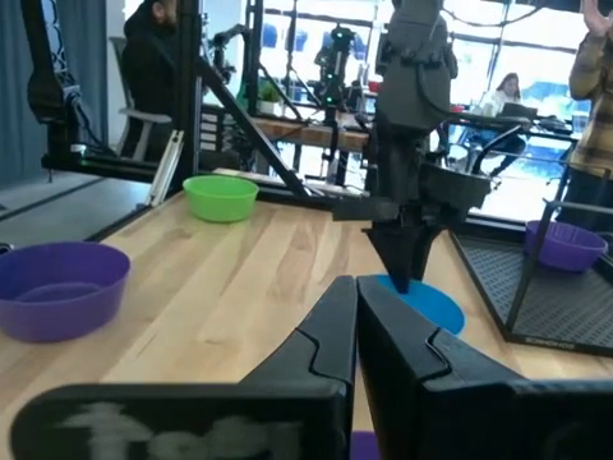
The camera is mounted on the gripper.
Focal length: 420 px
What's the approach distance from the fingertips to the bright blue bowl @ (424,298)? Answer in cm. In the gripper's forward direction, the gap from the tips to the bright blue bowl @ (424,298) measures 28.2 centimeters.
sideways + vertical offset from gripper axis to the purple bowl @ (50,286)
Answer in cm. To line the gripper up with the purple bowl @ (50,286) in its own frame, it should move 28.5 centimeters to the left and 14.3 centimeters down.
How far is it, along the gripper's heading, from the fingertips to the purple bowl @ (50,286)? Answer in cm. The axial distance from the jaws to the purple bowl @ (50,286) is 26.6 centimeters.
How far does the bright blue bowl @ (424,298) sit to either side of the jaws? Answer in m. The TCP must translate sideways to align with the bright blue bowl @ (424,298), by 0.092 meters to the right.
